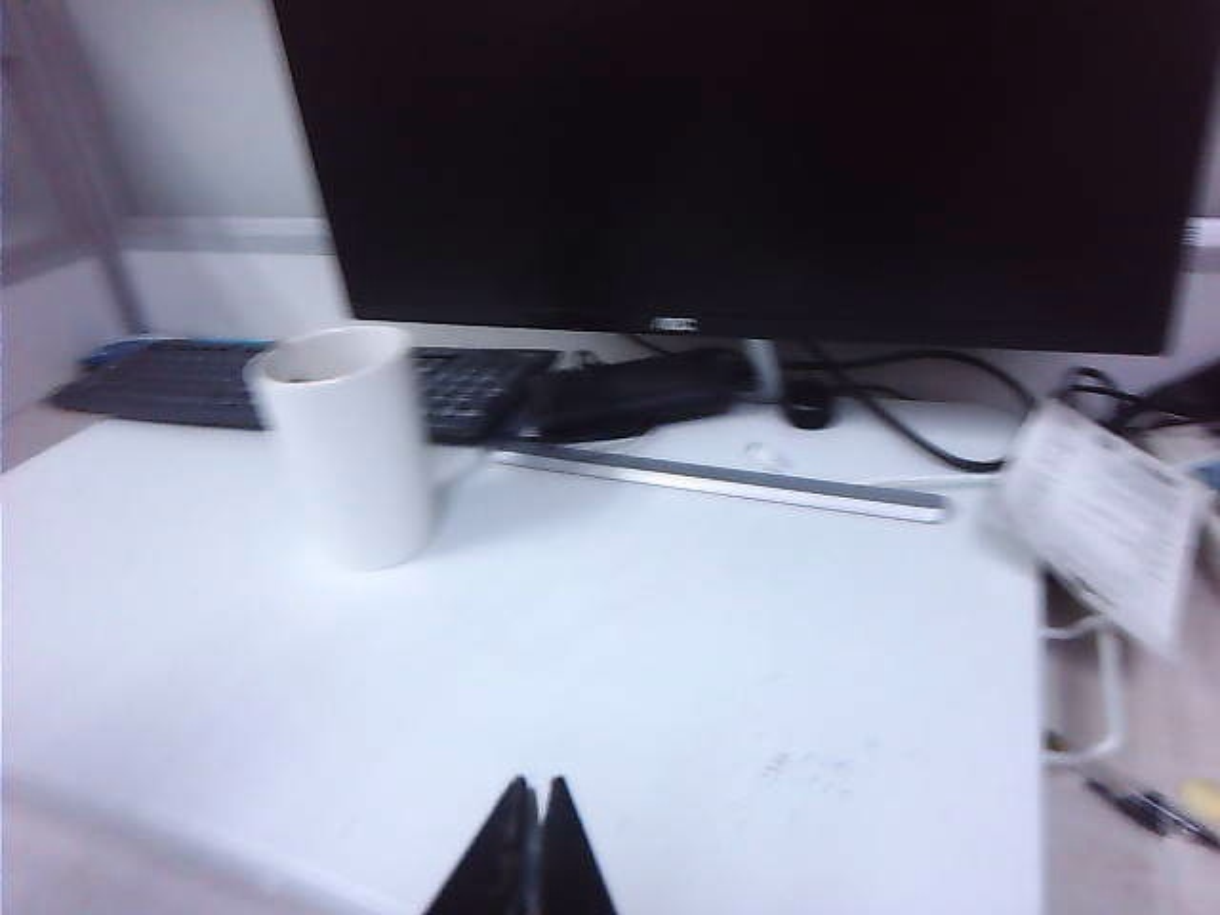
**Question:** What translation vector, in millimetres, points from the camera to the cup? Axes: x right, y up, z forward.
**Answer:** -147, 29, 449

